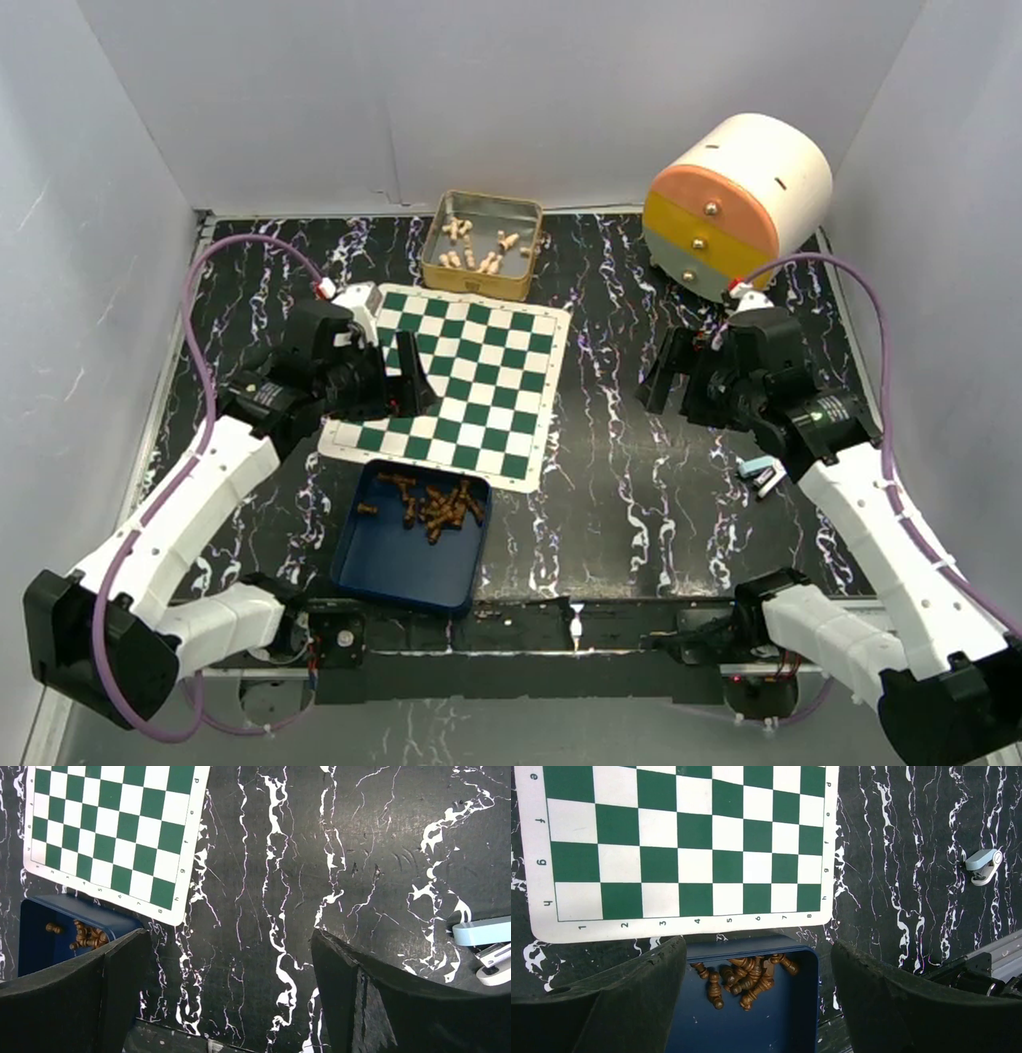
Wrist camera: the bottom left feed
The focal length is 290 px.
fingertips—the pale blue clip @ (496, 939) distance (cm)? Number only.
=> 22.8
